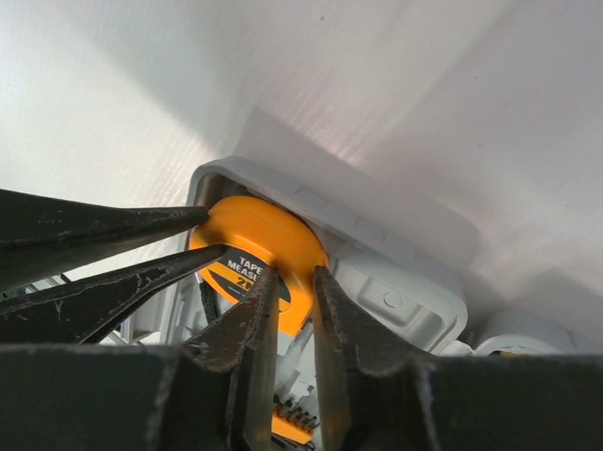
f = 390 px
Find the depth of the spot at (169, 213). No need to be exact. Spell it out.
fourteen centimetres

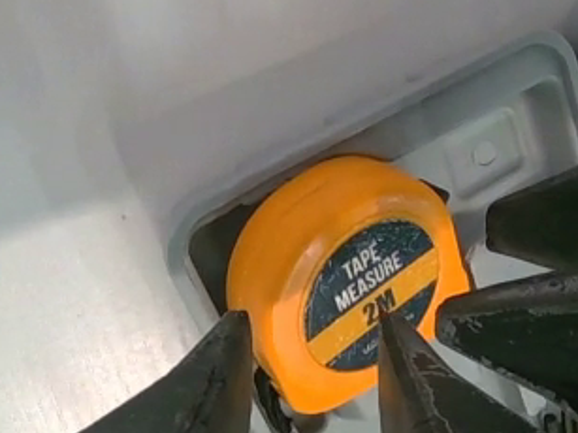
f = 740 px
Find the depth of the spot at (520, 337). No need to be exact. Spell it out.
fourteen centimetres

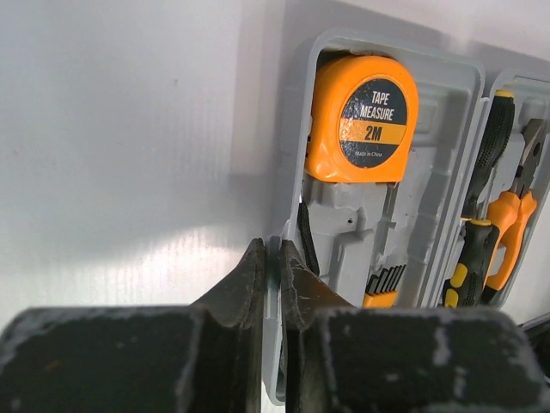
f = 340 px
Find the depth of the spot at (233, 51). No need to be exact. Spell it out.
fourteen centimetres

